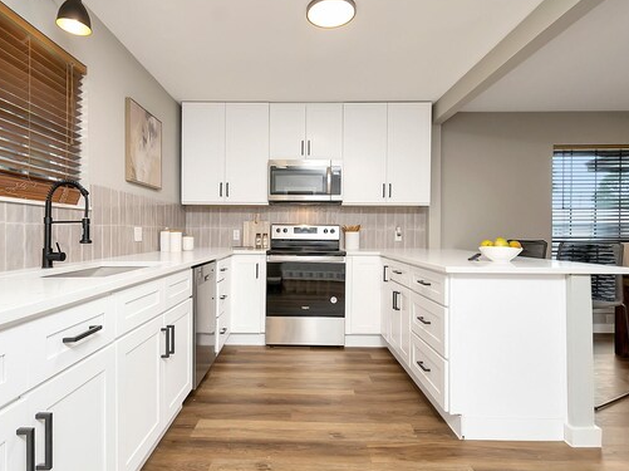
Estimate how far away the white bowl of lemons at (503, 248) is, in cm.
211.7
